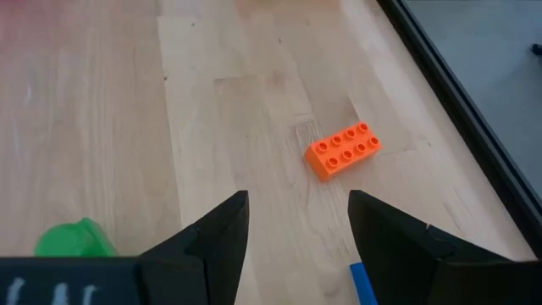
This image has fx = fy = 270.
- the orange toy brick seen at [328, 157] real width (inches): 1
